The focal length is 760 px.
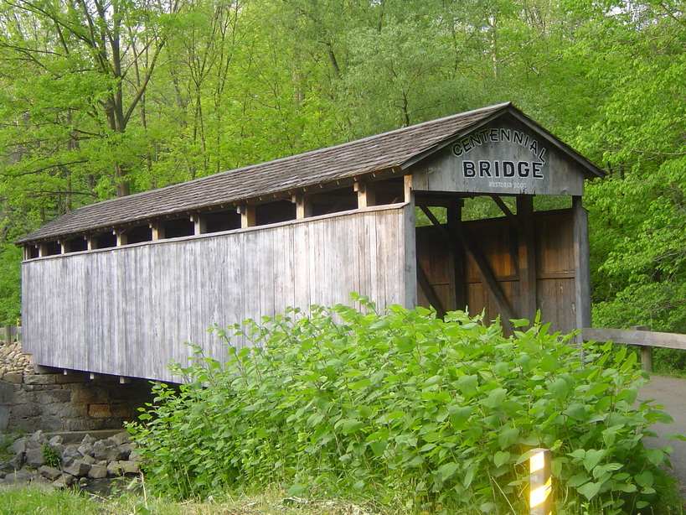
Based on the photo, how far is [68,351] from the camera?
48.9 ft

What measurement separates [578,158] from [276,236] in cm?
381

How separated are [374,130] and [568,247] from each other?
34.5 ft

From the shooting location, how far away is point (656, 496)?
4387 mm

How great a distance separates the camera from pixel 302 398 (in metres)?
5.13

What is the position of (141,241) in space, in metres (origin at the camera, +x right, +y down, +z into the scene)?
(-3.88, -0.32, 14.61)

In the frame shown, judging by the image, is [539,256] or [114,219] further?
[114,219]

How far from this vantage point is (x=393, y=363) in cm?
477

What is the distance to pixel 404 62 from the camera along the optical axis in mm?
18016

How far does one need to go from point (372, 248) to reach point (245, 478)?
3.05 metres

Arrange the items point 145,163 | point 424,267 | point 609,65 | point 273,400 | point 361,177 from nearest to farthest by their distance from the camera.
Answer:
point 273,400 → point 361,177 → point 424,267 → point 609,65 → point 145,163

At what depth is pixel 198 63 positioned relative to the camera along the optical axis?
24047mm

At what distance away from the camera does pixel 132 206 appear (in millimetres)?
14086

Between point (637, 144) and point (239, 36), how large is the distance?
1553 cm

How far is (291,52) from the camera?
22.5 metres

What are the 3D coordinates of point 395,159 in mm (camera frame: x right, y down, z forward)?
(543, -1005, 7793)

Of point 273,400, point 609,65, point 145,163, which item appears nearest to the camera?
point 273,400

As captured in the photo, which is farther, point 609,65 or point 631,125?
point 609,65

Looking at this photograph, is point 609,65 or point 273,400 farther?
point 609,65

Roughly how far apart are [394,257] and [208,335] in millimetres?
3977

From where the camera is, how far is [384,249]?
7.96 metres

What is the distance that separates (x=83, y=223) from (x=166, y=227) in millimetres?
1853

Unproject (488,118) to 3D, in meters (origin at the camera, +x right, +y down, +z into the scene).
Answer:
(1.58, -1.51, 8.22)
